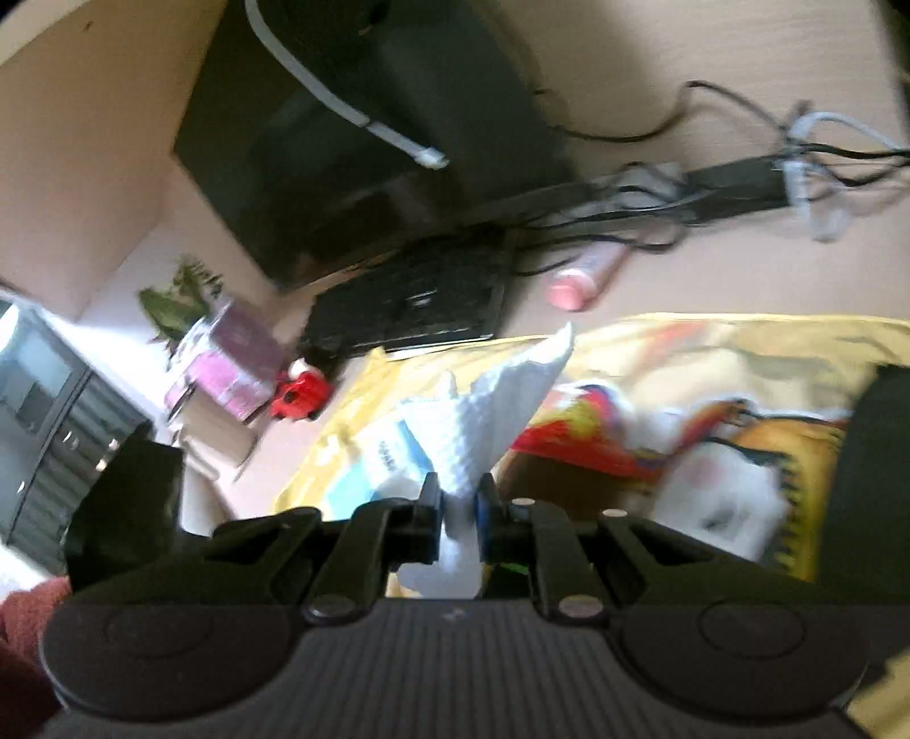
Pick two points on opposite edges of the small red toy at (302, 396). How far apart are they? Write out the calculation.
Real span: about 5.9 cm
Edges: (302, 372), (302, 418)
Apparent span = 418 - 372 = 46 px
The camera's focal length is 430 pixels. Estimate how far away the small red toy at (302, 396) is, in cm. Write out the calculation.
Distance = focal length * real span / apparent span = 430 * 5.9 / 46 = 55.2 cm
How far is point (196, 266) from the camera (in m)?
1.023
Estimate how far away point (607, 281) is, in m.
0.351
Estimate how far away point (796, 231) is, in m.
0.245
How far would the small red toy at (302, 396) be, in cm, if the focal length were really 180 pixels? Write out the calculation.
Distance = focal length * real span / apparent span = 180 * 5.9 / 46 = 23.1 cm
